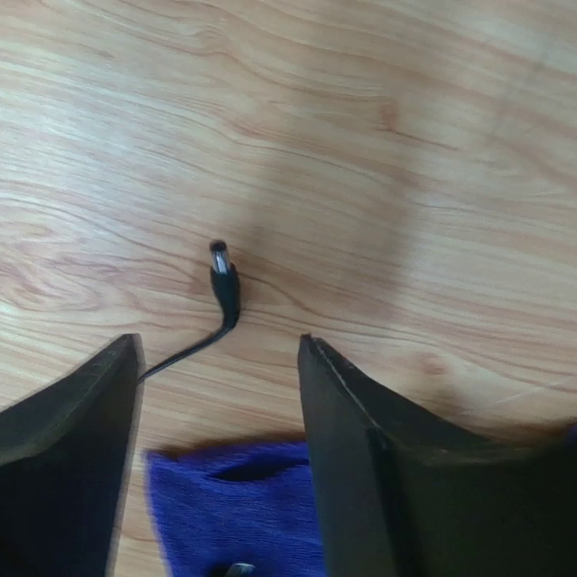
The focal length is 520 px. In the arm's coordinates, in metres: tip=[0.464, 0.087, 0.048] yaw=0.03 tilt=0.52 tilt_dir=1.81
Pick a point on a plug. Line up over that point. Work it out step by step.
Plug: at (226, 279)
Spot straight below the gripper: (229, 309)
Gap right in the image ≈ -0.001 m
Gap up in the image ≈ 0.011 m
Image right, in the arm's axes = (cos(yaw), sin(yaw)) = (cos(0.03), sin(0.03)) = (1.000, 0.030)
Image up, in the arm's axes = (-sin(yaw), cos(yaw)) = (-0.030, 1.000)
Move = gap right * image right + gap up * image up = -0.001 * (1.000, 0.030) + 0.011 * (-0.030, 1.000) = (-0.001, 0.011) m
New position = tip + move = (0.464, 0.087) + (-0.001, 0.011) = (0.463, 0.098) m
Distance to move = sqrt((-0.001)^2 + 0.011^2) = 0.011 m
Lined up already (within 0.02 m)? 0.011 < 0.02, so yes
